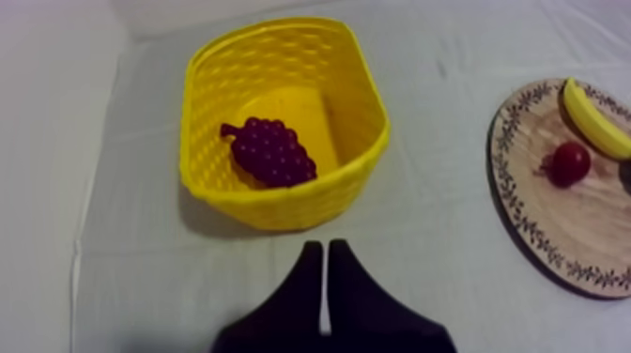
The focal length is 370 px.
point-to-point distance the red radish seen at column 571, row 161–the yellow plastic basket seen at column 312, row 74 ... 345 millimetres.
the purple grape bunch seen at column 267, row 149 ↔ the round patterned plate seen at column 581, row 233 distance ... 380 millimetres.
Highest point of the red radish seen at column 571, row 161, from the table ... 46 millimetres.
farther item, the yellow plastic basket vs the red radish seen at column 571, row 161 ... The yellow plastic basket.
